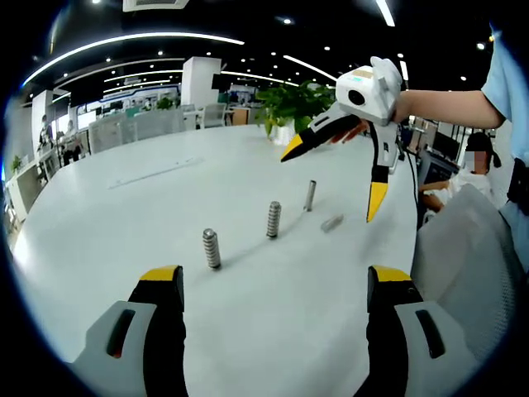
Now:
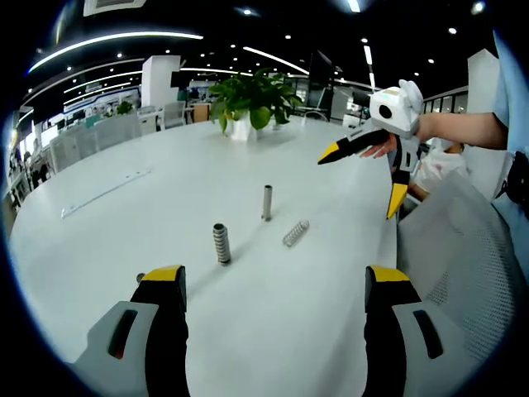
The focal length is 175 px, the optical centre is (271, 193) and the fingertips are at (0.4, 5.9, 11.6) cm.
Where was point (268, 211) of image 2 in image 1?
[310, 203]
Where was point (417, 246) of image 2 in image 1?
[432, 250]
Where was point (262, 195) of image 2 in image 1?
[306, 189]
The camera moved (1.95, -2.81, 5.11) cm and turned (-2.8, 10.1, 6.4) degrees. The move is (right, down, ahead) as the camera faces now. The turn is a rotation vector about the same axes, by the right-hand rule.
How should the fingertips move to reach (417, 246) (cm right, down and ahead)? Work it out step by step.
In image 1: (432, 250)
Lens distortion: too large to triangulate
Depth ≈ 19.4 cm
Right of the camera ≈ 22.9 cm
Down from the camera ≈ 8.3 cm
Offset = (right, down, depth) − fingertips = (22.9, 8.3, 19.4) − (0.4, 5.9, 11.6) = (22.5, 2.4, 7.8) cm
Between the fingers? no
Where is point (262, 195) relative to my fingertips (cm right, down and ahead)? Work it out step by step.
In image 1: (306, 189)
Lens distortion: too large to triangulate
Depth ≈ 33.9 cm
Right of the camera = (x − centre x) × depth / focal length = (262 − 271) × 33.9 / 175 = -1.7 cm
Down from the camera = (y − centre y) × depth / focal length = (195 − 193) × 33.9 / 175 = 0.4 cm
Offset = (right, down, depth) − fingertips = (-1.7, 0.4, 33.9) − (0.4, 5.9, 11.6) = (-2.1, -5.5, 22.3) cm
Between the fingers? no
